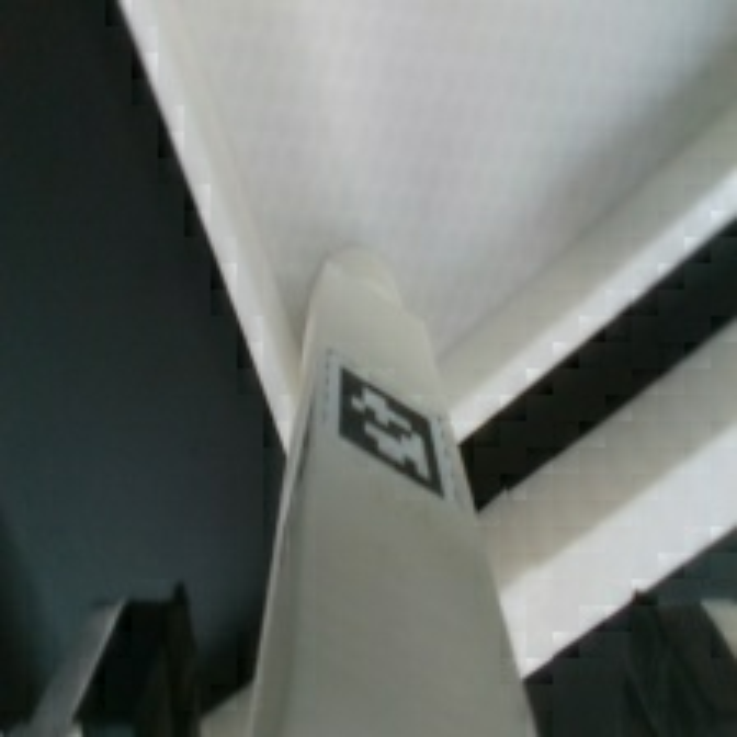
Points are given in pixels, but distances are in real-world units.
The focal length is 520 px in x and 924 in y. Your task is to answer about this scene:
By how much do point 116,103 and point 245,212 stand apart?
0.043 meters

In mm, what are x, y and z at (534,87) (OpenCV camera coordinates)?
(52, -50, 168)

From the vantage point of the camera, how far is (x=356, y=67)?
0.164 meters

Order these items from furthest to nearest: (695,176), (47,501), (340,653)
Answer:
(47,501) → (695,176) → (340,653)

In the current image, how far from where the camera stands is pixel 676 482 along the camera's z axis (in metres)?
0.167

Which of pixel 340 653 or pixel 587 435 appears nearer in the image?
pixel 340 653

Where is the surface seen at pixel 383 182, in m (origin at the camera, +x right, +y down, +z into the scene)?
(0.003, -0.033, 0.171)

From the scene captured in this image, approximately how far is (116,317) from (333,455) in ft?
0.403

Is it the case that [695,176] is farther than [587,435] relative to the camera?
No

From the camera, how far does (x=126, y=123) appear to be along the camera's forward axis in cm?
16.4

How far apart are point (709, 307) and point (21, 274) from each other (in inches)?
9.26

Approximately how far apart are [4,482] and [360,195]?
13.8 centimetres

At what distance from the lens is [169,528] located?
0.191m

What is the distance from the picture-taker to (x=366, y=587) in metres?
0.067

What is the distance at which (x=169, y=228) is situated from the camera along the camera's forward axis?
0.171m

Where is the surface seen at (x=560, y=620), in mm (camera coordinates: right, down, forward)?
(62, 48, 173)

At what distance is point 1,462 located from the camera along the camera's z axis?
18.3 cm

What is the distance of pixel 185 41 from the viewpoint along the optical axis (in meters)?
0.156

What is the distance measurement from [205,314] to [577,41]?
0.432ft

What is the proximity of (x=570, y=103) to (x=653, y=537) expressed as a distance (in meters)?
0.084

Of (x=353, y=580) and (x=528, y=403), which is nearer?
(x=353, y=580)

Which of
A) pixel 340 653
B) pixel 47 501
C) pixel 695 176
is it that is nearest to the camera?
pixel 340 653

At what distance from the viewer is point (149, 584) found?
7.68 inches
